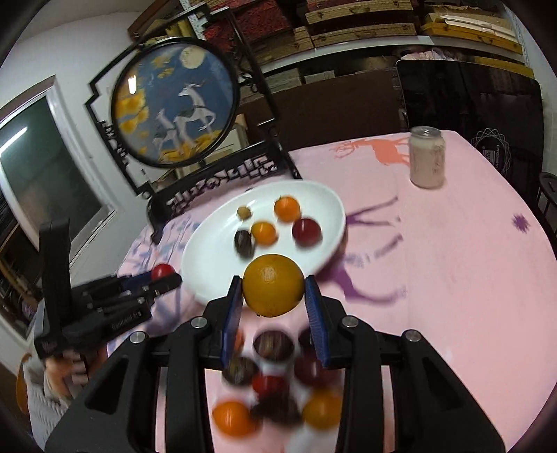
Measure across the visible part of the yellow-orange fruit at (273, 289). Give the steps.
Physical size ≈ 3.6 cm
Opposite edges: (273, 254), (273, 317)
Size in pixels = 317 - 254 = 63 px
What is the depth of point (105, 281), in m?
0.18
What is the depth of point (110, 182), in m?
1.03
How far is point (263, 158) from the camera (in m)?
0.47
